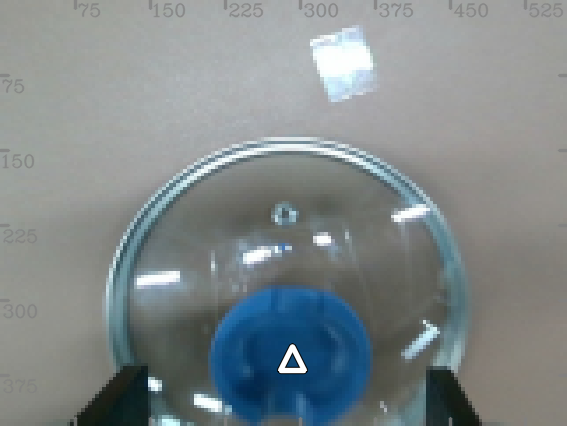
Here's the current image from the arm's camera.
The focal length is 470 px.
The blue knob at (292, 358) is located 1.0 inches from the end effector's fingertips.
